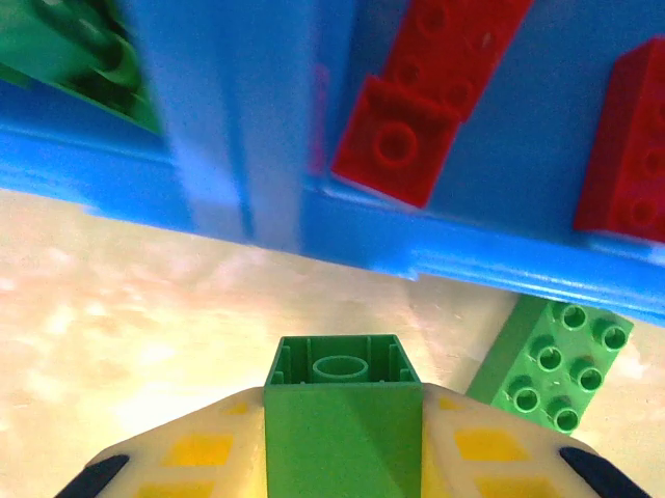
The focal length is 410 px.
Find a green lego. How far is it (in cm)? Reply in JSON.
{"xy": [343, 394], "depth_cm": 7.4}
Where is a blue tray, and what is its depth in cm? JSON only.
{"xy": [257, 78], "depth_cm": 5.5}
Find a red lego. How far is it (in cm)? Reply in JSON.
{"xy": [621, 201], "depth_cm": 13.2}
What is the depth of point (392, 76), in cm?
12.6
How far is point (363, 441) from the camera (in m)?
0.073
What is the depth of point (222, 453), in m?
0.066
